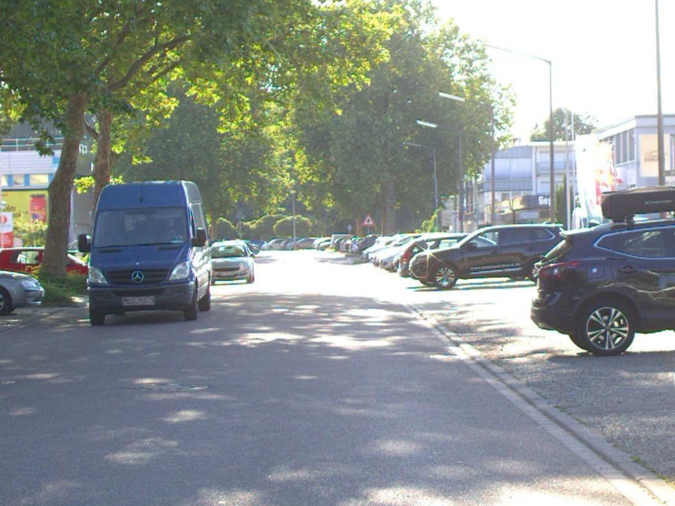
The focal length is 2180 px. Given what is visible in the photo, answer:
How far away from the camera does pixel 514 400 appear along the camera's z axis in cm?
1973

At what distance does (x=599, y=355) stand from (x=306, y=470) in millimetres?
13156

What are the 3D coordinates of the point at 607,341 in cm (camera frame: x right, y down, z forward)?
(321, 105, 2589)

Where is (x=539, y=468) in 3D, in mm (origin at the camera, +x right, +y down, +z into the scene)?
(1228, 1303, 13268)

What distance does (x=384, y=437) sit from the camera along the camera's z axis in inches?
611

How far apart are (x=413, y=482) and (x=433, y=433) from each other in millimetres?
3417

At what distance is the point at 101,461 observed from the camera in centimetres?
1369

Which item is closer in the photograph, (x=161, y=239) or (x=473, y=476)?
(x=473, y=476)

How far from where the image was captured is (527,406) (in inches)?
745

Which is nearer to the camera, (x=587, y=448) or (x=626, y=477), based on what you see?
(x=626, y=477)

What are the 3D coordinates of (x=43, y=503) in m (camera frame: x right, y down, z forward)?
(-1.52, 1.29, 11.30)

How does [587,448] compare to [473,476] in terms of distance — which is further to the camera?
[587,448]

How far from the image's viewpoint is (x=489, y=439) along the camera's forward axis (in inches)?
608

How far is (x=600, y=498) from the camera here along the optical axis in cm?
1178

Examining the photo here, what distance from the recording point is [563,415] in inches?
702

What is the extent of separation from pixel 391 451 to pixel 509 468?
4.18 feet

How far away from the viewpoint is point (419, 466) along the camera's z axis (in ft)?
44.6

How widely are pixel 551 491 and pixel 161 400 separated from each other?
7.53 m

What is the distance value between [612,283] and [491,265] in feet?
114

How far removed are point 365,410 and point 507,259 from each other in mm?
42644

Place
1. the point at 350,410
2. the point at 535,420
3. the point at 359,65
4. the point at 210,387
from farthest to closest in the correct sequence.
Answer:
the point at 359,65, the point at 210,387, the point at 350,410, the point at 535,420

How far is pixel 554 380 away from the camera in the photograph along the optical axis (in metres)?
21.8

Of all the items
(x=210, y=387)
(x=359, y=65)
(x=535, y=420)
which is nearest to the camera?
(x=535, y=420)
